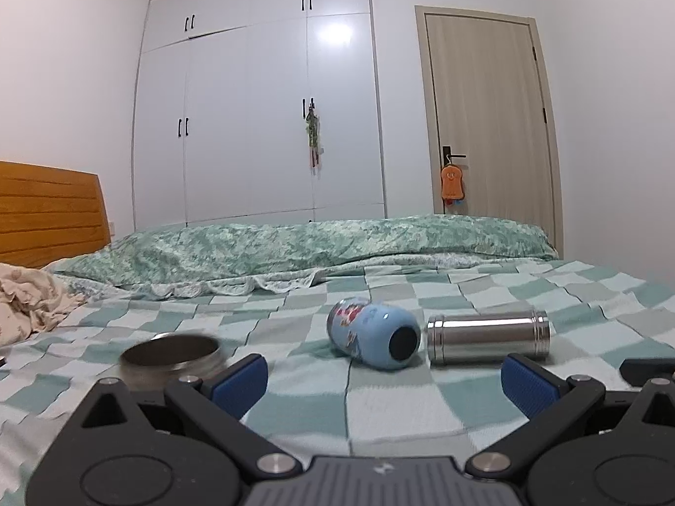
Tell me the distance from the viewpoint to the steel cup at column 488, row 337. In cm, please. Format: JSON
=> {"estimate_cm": 42.6}
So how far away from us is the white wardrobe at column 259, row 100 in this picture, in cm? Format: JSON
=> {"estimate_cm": 209.3}
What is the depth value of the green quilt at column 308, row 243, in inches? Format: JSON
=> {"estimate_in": 43.6}
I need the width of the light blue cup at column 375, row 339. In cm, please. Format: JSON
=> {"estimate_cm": 7.9}
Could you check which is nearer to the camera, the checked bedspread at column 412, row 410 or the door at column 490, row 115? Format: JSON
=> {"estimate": "checked bedspread"}
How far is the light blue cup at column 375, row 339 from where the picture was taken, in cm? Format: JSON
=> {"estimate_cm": 43.0}
